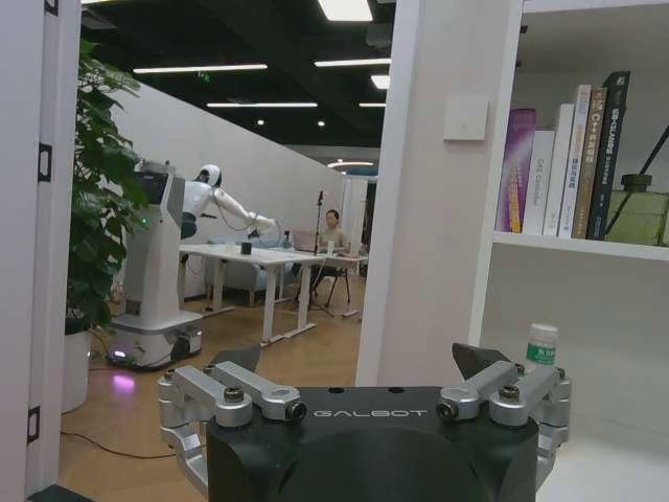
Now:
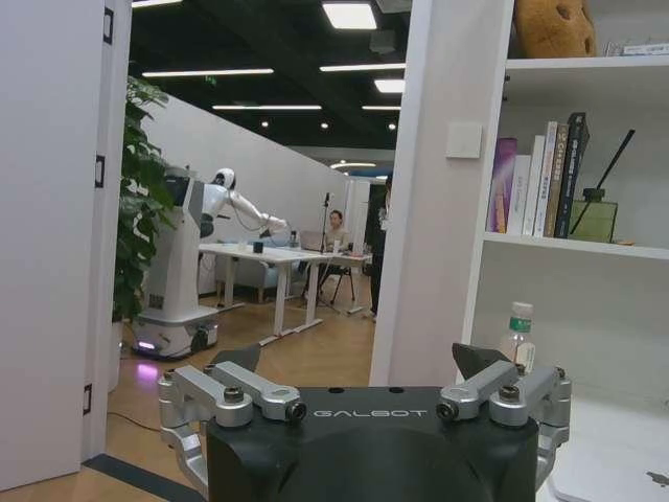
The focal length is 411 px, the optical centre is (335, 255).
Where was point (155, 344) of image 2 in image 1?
[128, 354]
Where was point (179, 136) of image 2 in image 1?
[165, 132]
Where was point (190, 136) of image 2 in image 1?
[177, 132]
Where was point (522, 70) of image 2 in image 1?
[546, 14]
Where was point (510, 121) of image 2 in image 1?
[525, 93]
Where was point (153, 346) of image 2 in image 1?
[125, 357]
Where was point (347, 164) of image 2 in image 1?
[344, 163]
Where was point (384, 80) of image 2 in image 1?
[381, 75]
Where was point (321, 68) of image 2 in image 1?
[316, 63]
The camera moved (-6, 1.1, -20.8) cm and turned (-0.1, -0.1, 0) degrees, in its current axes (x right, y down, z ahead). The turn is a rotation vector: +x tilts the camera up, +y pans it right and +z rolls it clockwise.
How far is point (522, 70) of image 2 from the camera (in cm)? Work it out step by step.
Match in image 1: (546, 14)
Lens distortion: small
Without the rotation = (546, 14) rotated by (0.1, 0.1, 0) degrees = (547, 13)
Disparity in y = 13 - 70 = -57 px
Pixels from centre = 13 - 255 = -242 px
Depth = (focal length * move down - pixels from centre * move ahead) / disparity = (411 * 1.1 - (-242) * (-20.8)) / (-57) = (452.1 - 5033.6) / (-57) = -4581.5 / (-57) = 80.4 cm
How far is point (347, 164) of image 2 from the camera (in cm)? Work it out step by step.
Match in image 1: (344, 163)
Lens distortion: small
Without the rotation = (344, 163) rotated by (0.1, 0.1, 0) degrees = (345, 162)
Disparity in x = 345 - 347 = -2 px, too small to triangulate
Depth by eye: about 685.6 cm
